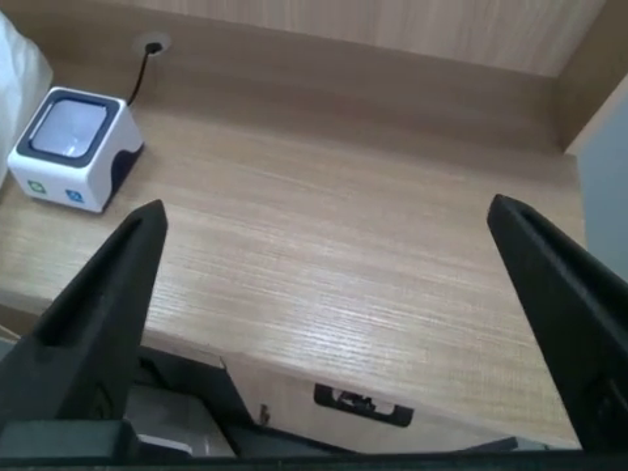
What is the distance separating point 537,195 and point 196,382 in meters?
0.867

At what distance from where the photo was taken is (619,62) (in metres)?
0.485

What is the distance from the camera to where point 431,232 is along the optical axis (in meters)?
0.479

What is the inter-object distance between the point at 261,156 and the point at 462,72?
32.8cm

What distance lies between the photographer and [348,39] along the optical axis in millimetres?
637

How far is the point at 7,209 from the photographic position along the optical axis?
1.481 ft

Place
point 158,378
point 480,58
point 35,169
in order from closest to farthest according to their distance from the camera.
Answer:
point 35,169, point 480,58, point 158,378

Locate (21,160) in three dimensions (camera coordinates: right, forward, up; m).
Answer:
(-0.298, 0.418, 0.077)

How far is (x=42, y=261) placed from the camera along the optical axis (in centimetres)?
42.3

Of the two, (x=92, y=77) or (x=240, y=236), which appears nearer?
(x=240, y=236)

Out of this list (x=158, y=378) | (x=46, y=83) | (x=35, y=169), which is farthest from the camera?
(x=158, y=378)

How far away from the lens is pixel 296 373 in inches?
15.91

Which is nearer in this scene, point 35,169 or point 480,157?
point 35,169

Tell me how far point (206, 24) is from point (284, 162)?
30.1 cm

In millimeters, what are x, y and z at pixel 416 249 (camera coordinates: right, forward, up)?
(110, 466, -14)

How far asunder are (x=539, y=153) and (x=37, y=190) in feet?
1.960

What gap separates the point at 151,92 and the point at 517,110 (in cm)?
49.6

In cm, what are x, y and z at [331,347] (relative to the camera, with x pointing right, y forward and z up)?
(1.6, 40.3, -10.4)

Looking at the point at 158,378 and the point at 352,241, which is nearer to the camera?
the point at 352,241

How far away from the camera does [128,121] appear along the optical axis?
464mm

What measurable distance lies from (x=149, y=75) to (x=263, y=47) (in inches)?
6.66

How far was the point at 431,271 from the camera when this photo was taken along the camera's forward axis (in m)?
0.453

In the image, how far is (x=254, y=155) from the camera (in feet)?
1.697
